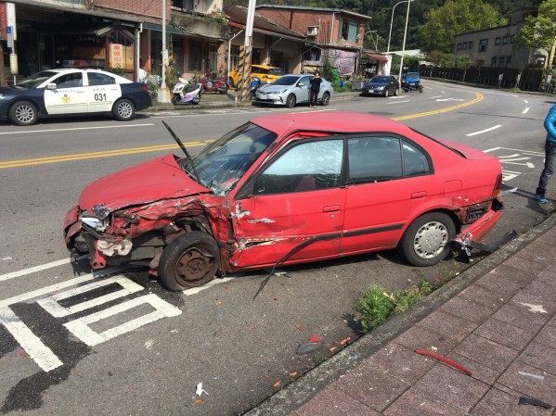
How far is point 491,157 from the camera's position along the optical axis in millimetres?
5462

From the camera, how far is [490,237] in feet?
20.6

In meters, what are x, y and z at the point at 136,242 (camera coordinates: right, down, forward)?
(-1.21, 0.30, 4.08)

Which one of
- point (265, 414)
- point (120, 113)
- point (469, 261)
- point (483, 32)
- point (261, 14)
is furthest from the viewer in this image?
point (483, 32)

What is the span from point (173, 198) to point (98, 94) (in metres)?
11.7

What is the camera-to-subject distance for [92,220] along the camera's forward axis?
3.94 meters

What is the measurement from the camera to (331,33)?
1704 inches

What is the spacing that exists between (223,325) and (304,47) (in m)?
40.0

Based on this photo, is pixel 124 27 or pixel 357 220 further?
pixel 124 27

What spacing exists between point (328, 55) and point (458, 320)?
41.3 metres

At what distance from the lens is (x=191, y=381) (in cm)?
317

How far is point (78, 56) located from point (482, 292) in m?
22.4

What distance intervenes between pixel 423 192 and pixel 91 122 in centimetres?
1217

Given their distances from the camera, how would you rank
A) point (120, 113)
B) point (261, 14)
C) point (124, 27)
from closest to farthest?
1. point (120, 113)
2. point (124, 27)
3. point (261, 14)

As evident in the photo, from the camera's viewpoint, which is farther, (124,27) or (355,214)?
(124,27)

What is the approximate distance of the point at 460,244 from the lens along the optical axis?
16.6ft

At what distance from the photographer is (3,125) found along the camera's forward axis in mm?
13023

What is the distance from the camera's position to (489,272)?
4.72 m

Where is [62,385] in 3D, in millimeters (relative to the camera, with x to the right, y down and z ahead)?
(-1388, 1149, 3054)

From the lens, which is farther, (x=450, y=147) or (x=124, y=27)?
(x=124, y=27)

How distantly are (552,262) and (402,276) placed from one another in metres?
1.65

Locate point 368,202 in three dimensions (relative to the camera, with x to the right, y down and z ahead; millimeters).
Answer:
(875, -53, 4554)

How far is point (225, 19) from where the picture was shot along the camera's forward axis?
29785 millimetres
